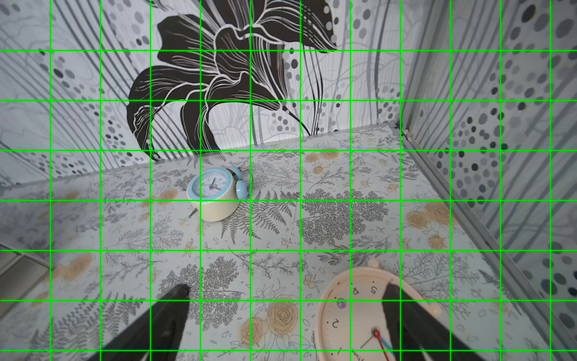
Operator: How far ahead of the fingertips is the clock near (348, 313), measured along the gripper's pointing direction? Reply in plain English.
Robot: Close to 76 mm.
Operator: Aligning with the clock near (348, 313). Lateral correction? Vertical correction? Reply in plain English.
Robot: That's 69 mm to the right and 132 mm down.
